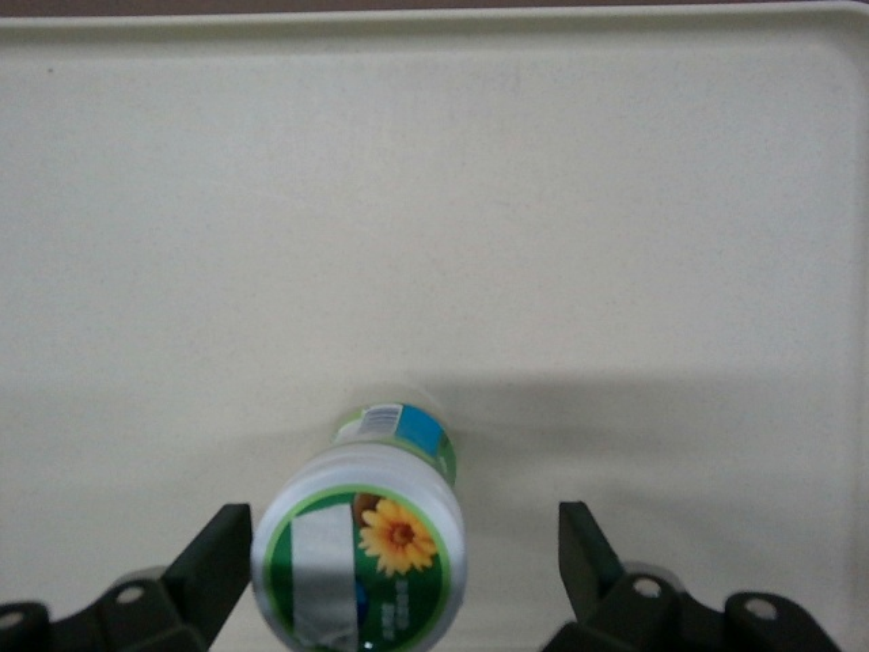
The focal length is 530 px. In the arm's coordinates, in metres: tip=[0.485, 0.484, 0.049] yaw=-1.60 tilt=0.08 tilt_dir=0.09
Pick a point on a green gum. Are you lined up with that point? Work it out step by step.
Green gum: pixel (364, 548)
Spot straight below the gripper: (408, 506)
Offset right in the image ≈ -0.009 m
Offset up in the image ≈ -0.001 m
Image right, in the arm's axes = (cos(yaw), sin(yaw)) = (cos(-1.60), sin(-1.60)) = (-0.029, -1.000)
Image up, in the arm's axes = (-sin(yaw), cos(yaw)) = (1.000, -0.029)
Move = offset right × image right + offset up × image up = -0.009 × (-0.029, -1.000) + (-0.001) × (1.000, -0.029) = (-0.001, 0.009) m
Goal = tip + move = (0.485, 0.484) + (-0.001, 0.009) = (0.484, 0.493) m
Distance to move = √((-0.001)² + 0.009²) = 0.009 m
Lined up (within 0.02 m)? 0.009 < 0.02, so yes
